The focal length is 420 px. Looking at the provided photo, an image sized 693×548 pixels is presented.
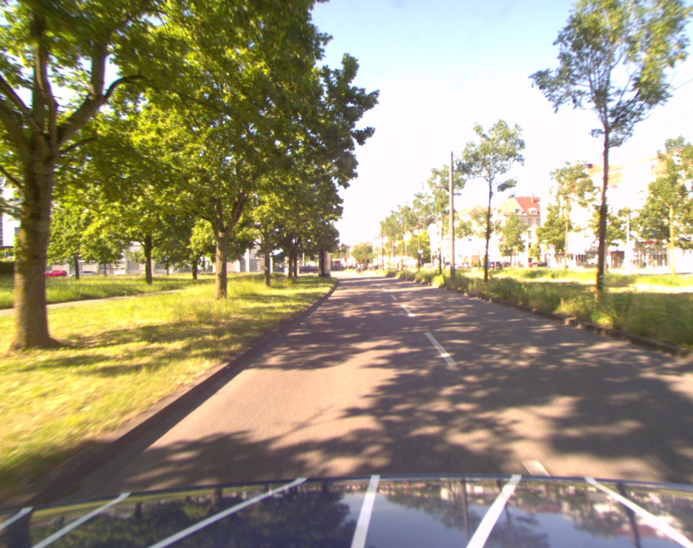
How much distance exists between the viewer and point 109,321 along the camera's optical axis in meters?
12.4

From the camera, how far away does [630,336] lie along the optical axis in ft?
23.9

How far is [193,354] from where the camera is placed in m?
7.51

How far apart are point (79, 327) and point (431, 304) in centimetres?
1143

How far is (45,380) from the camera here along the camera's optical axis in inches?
244

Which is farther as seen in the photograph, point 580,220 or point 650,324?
point 580,220

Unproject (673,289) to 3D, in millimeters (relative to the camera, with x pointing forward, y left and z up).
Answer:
(17290, -14427, -666)

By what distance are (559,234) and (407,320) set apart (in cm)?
5809

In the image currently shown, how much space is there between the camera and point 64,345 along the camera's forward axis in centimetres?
900

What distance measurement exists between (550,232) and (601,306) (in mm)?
56572

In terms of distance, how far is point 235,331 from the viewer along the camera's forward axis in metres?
9.81

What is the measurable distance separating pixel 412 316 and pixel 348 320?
6.61ft

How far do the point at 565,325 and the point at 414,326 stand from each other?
3.61 metres

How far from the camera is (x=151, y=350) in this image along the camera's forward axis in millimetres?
8309

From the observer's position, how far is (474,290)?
1858 centimetres

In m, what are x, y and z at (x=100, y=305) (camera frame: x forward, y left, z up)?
(17.21, 9.59, -1.21)

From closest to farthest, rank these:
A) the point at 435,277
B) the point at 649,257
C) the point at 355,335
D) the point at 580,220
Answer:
1. the point at 355,335
2. the point at 435,277
3. the point at 649,257
4. the point at 580,220

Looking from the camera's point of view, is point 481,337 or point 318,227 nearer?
point 481,337

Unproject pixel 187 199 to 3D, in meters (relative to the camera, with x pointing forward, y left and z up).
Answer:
(14.47, 5.28, 2.53)

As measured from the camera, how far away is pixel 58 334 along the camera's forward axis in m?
10.4

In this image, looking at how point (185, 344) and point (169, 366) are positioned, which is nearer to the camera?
point (169, 366)

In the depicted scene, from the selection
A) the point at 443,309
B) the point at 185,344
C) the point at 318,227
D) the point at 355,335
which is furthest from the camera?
the point at 318,227

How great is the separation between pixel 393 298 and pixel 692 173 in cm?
1457
